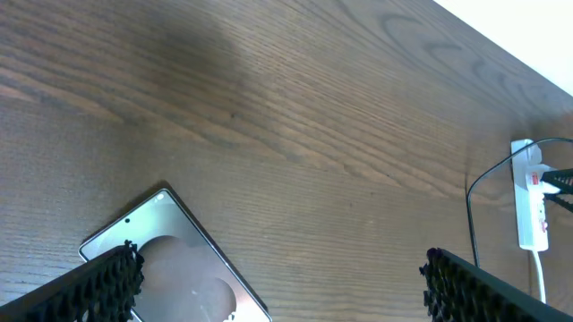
Which one, up or down in the camera frame, makes the tool point straight at the phone located at (x=195, y=290)?
=> down
Before grasping the phone located at (x=195, y=290), does the gripper need to go left? True or false?
=> true
what is distance of the phone located at (x=195, y=290) to the camera
=> 9.8 in
